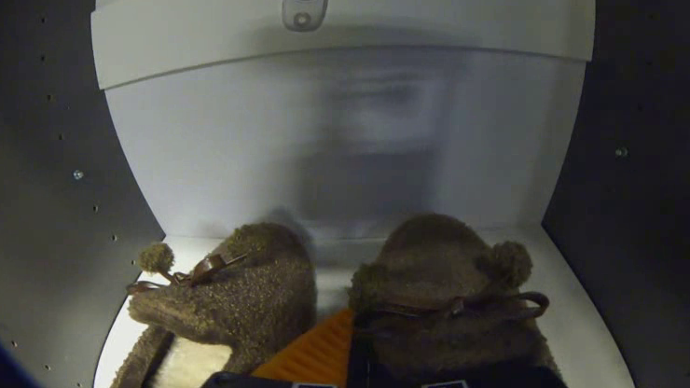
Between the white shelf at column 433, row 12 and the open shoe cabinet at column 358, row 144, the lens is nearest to the white shelf.
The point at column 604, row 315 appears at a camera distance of 13 centimeters.
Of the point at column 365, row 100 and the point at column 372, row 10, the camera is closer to the point at column 372, row 10.
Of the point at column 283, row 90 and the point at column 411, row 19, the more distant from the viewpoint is the point at column 283, row 90.
